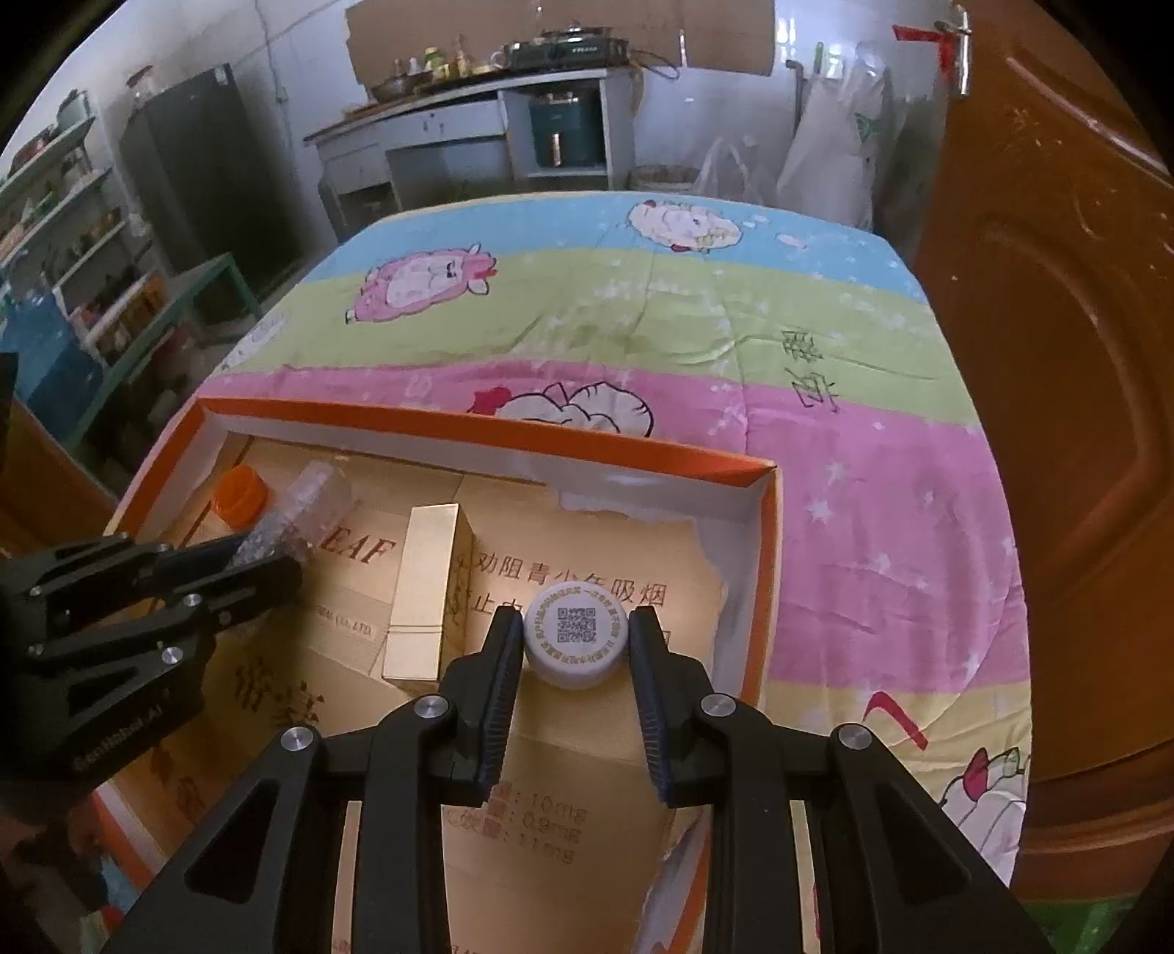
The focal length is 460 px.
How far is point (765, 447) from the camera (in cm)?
17.2
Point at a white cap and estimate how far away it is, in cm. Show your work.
Pixel: (577, 627)
Edges: (576, 581), (576, 688)
Apparent size = 688 - 581 = 107 px
Actual size ≈ 3.0 cm
Distance = focal length × actual size / apparent size = 460 × 3.0 / 107 = 12.9 cm
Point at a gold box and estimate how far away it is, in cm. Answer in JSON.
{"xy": [430, 604], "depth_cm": 12.5}
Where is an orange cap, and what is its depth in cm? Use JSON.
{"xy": [242, 494], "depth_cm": 17.3}
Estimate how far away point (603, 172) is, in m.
1.188
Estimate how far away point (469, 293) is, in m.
0.261
